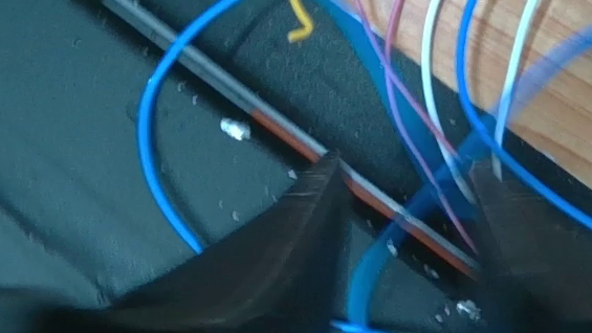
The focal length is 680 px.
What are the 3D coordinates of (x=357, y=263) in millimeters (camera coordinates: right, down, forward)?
(16, 24, 168)

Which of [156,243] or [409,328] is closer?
[409,328]

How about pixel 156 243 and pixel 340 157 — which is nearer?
pixel 340 157

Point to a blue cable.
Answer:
[436, 193]

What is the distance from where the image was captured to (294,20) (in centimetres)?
16.1

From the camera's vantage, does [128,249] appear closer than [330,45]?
No

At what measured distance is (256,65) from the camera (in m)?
0.169

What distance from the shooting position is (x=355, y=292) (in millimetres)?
170

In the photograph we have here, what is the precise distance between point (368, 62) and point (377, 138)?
0.060ft

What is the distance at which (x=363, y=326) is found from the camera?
0.171 meters

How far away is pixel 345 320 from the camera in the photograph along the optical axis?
17.3 centimetres

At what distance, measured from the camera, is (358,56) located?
0.514ft

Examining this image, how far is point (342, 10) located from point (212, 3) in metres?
0.035

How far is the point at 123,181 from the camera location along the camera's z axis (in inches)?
7.38

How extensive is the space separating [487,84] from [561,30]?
0.020 meters

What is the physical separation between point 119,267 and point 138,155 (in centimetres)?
3.2

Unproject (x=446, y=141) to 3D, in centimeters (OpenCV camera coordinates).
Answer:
(3.5, -0.6, 15.2)

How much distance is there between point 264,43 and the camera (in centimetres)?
16.7
